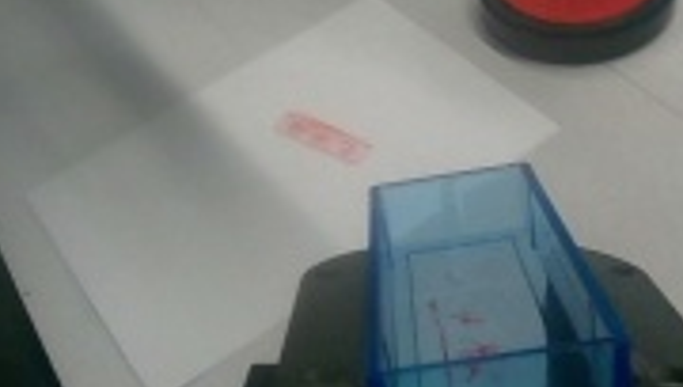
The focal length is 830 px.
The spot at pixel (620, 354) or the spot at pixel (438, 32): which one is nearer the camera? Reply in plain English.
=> Between the spot at pixel (620, 354) and the spot at pixel (438, 32), the lens is nearest to the spot at pixel (620, 354).
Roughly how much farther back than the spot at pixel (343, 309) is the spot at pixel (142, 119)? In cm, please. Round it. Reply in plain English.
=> Relative to the camera, the spot at pixel (142, 119) is deeper than the spot at pixel (343, 309) by 21 centimeters.
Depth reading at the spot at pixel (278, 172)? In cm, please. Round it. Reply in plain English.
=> In camera coordinates, the spot at pixel (278, 172) has a depth of 27 centimeters.
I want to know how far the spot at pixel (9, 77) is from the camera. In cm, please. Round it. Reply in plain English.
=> The spot at pixel (9, 77) is at a depth of 33 centimeters.
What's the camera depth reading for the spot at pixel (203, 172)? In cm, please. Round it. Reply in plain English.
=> The picture puts the spot at pixel (203, 172) at a depth of 28 centimeters.
